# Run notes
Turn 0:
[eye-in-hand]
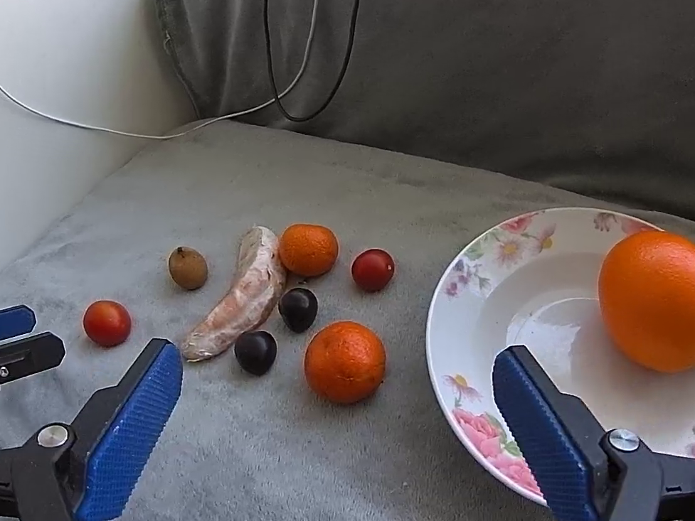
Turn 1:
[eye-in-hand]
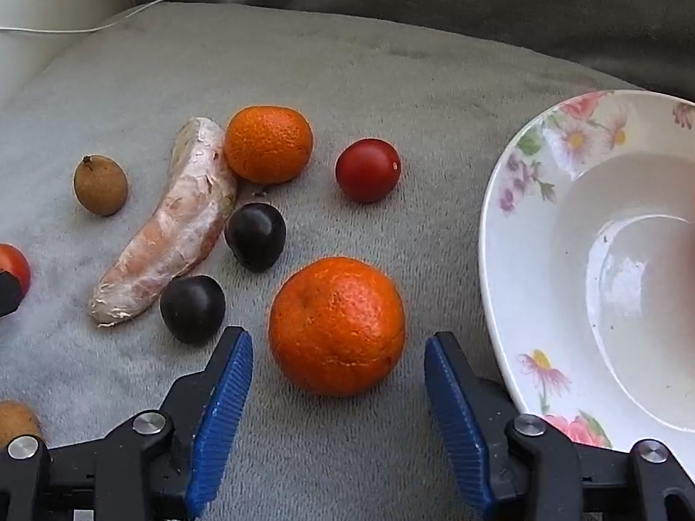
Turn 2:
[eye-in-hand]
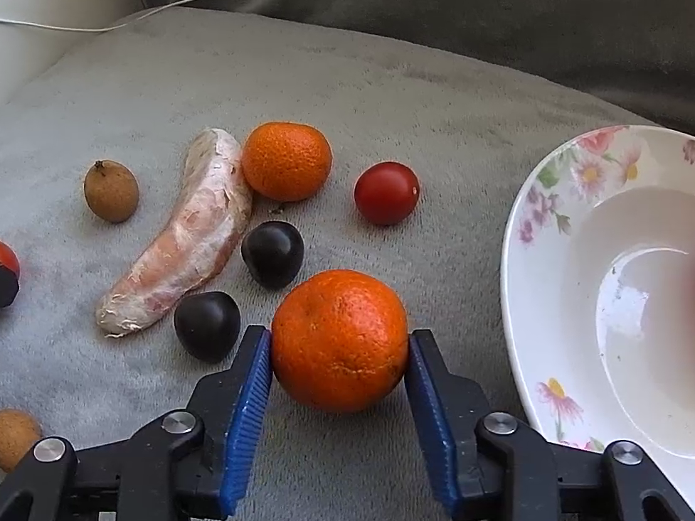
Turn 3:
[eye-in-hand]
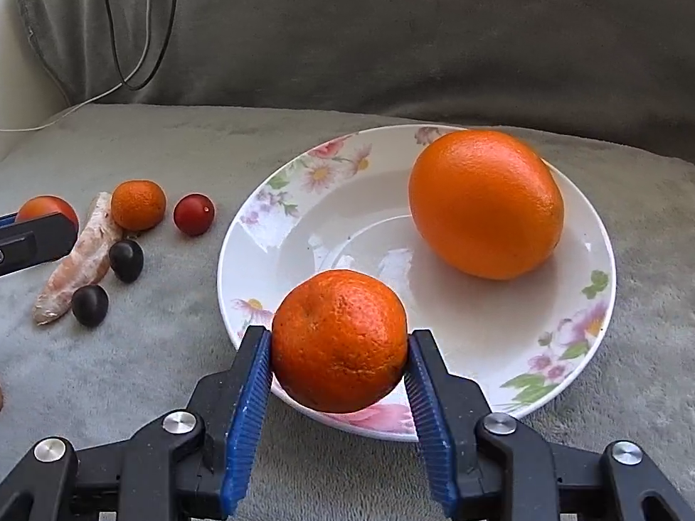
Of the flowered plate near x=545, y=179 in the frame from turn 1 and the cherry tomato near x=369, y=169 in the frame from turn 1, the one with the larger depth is the cherry tomato.
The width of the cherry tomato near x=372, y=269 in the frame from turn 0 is three centimetres.
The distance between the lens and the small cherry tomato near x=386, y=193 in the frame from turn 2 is sixteen centimetres.
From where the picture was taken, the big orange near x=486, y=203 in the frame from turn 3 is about seventeen centimetres away.
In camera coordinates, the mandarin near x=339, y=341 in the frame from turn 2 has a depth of eleven centimetres.
